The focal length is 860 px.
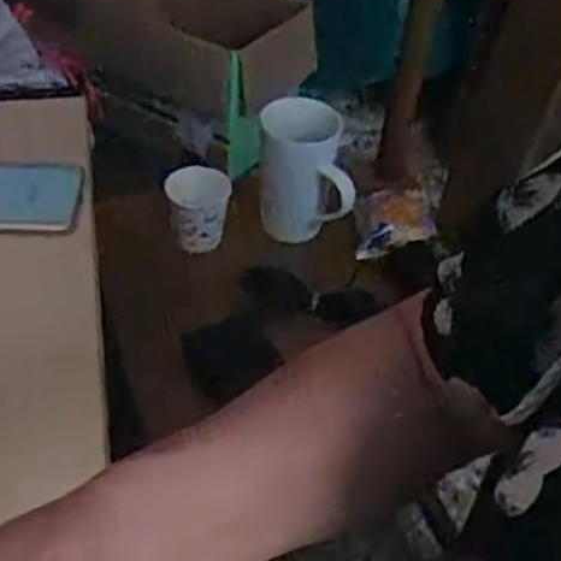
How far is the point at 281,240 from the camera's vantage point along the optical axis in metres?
0.970

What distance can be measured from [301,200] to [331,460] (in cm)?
58.7

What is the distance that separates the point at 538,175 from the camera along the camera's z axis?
0.361 m

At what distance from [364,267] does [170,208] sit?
22.0cm

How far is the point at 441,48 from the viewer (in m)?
1.014

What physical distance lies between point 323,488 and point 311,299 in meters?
0.559

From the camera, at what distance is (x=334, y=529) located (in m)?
0.385

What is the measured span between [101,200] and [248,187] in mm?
165

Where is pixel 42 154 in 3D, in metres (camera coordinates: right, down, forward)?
(-0.246, -0.130, 0.897)

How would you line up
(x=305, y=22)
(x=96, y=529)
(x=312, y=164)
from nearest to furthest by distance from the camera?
(x=96, y=529)
(x=312, y=164)
(x=305, y=22)

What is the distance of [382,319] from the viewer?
435mm

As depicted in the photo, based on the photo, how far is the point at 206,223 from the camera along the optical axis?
3.049 feet

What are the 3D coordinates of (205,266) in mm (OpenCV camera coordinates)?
(-81, -15, 938)

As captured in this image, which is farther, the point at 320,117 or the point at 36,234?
the point at 320,117

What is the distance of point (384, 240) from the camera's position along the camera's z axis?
3.110 feet

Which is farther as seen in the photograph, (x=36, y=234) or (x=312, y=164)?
(x=312, y=164)

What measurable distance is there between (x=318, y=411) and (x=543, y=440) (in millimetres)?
119

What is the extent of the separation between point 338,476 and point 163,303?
566mm

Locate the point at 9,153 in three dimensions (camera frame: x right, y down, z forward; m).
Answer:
(-0.275, -0.129, 0.881)

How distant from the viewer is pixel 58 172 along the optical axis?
71.0 cm

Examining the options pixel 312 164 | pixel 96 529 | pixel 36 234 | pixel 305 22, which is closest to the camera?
pixel 96 529

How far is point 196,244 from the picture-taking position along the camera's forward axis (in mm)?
932
